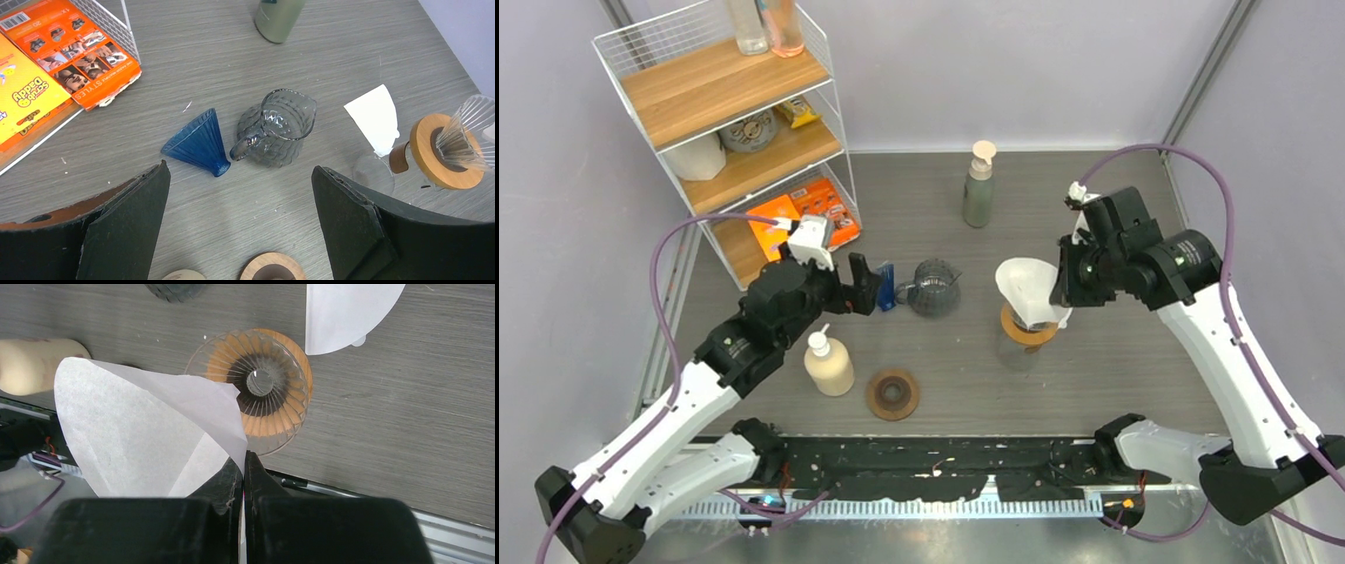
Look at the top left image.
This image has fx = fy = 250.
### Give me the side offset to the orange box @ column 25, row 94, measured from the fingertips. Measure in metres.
left 0.267 m

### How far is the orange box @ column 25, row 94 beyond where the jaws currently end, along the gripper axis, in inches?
~6.3 in

